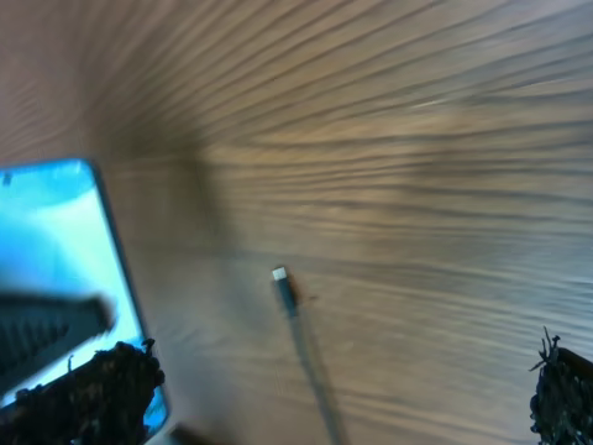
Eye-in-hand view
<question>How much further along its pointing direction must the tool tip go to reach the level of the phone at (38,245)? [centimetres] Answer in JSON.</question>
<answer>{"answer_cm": 9.7}</answer>
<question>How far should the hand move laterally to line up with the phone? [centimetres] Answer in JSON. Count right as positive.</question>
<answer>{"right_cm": -15.1}</answer>
